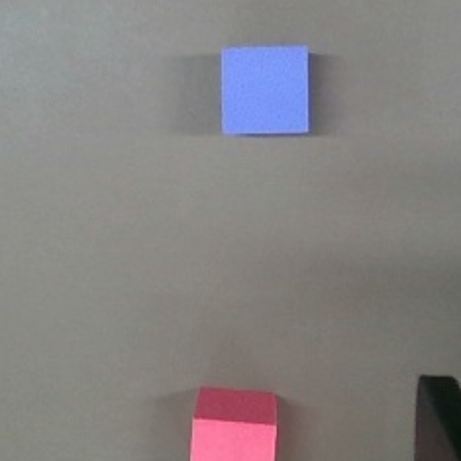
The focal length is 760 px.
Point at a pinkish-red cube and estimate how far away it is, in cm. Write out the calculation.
Location: (234, 446)
Opposite edges: (191, 444), (277, 451)
Span in pixels = sqrt((277 - 191)^2 + (451 - 444)^2) = 86 px
Physical span: about 6.2 cm
Distance from the camera = focal length * physical span / span in pixels = 760 * 6.2 / 86 = 54.8 cm
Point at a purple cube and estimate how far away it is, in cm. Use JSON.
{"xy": [265, 87], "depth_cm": 53.3}
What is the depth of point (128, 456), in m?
0.607
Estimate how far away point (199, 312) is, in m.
0.600
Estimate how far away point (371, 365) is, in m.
0.599
